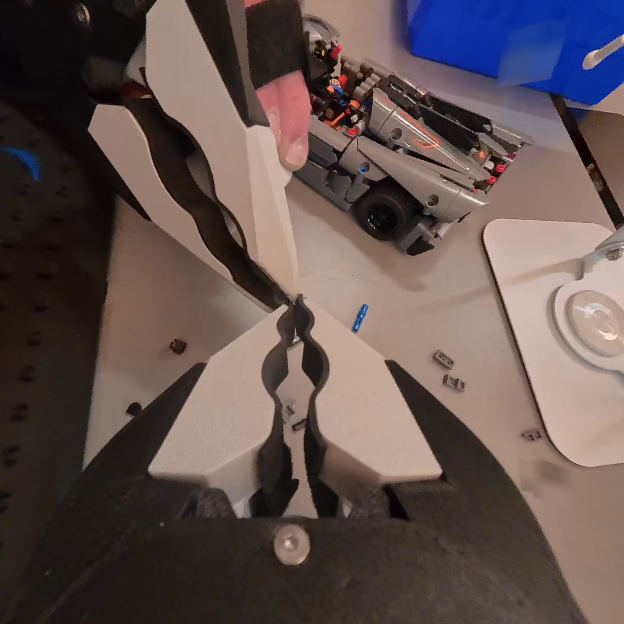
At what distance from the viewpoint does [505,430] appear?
0.24 m

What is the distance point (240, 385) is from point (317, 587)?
1.95 inches

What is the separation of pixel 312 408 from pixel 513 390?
24.3 centimetres

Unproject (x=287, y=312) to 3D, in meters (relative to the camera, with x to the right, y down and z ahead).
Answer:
(-0.010, 0.001, 0.121)

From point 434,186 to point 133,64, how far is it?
19.2 centimetres

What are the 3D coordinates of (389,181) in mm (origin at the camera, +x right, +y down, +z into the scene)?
(60, -102, 257)

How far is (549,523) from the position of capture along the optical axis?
0.715ft

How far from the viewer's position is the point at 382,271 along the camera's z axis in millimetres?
273

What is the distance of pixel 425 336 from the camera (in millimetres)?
257

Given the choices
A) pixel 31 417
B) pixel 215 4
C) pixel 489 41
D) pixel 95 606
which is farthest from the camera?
pixel 489 41

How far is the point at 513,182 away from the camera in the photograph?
357mm

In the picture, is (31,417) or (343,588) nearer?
(343,588)

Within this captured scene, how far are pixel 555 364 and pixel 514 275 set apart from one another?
0.09 meters

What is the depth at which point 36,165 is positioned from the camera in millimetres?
215

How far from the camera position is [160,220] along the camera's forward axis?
13.0 cm

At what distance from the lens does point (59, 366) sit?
17.0 centimetres

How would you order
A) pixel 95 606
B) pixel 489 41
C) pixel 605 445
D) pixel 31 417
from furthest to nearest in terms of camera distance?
pixel 489 41 > pixel 605 445 > pixel 31 417 > pixel 95 606

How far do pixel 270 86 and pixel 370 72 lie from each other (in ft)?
0.73

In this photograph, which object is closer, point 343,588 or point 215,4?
point 343,588

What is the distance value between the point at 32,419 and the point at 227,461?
16.5cm

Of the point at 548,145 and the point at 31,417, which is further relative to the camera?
the point at 548,145

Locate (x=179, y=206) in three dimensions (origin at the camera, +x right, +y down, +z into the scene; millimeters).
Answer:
(-53, -41, 122)

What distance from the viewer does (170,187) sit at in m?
0.12
